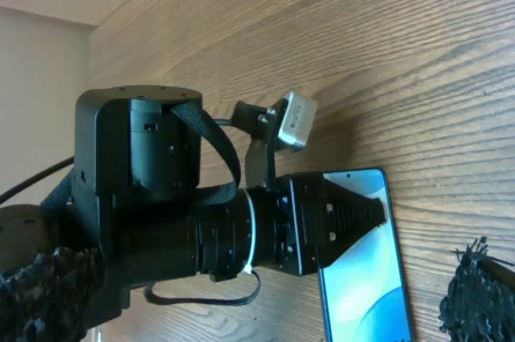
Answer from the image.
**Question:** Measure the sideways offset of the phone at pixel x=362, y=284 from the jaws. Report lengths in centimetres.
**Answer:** right: 7.0cm

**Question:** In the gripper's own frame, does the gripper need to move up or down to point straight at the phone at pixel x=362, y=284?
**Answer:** down

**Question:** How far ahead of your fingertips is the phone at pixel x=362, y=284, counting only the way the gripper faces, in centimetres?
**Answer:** 15.5cm

